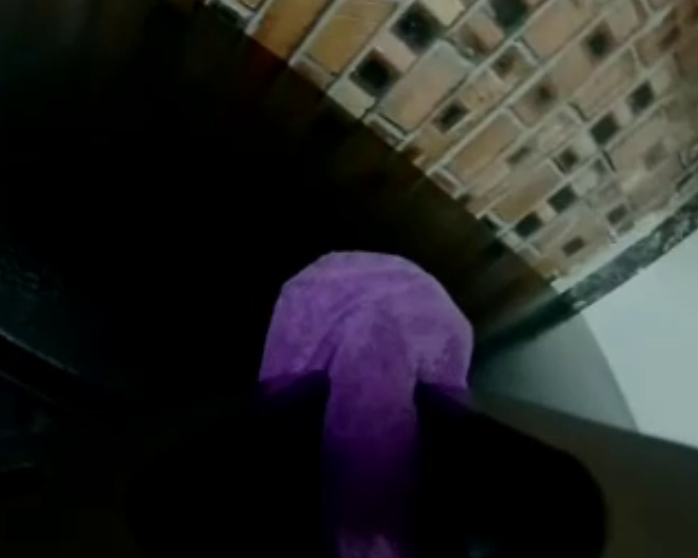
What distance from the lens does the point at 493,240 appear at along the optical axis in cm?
50.4

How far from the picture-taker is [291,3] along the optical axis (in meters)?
0.283

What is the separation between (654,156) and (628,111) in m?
0.121

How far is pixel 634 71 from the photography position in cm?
31.0

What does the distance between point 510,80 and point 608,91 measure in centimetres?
15.7

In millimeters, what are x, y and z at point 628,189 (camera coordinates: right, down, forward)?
(486, -136, 457)

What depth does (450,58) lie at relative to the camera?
0.326m

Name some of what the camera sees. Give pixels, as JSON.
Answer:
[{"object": "purple cloth", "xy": [366, 333]}]

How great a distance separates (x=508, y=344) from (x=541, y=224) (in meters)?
0.273

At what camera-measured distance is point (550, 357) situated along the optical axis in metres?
0.428

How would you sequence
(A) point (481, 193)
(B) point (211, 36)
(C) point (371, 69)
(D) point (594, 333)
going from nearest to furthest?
(B) point (211, 36), (C) point (371, 69), (A) point (481, 193), (D) point (594, 333)

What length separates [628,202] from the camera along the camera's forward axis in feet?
1.569

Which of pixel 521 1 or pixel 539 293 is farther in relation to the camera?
pixel 539 293

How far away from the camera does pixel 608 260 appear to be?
568mm

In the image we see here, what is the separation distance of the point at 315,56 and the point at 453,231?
27.5 centimetres

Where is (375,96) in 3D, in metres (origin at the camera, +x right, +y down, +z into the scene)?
(0.032, -0.223, 0.366)

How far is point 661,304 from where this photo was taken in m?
0.556

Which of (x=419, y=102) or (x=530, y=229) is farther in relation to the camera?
(x=530, y=229)
